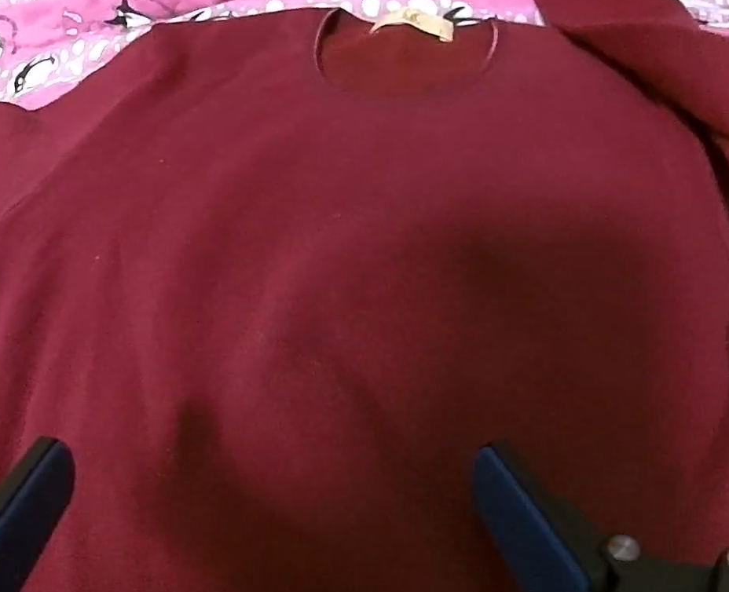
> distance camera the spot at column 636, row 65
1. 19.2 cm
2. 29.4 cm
1.
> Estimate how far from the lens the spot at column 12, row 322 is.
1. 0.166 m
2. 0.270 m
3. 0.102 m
1.
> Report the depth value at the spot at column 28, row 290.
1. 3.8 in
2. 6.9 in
2.
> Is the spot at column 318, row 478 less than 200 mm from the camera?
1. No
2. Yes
2.
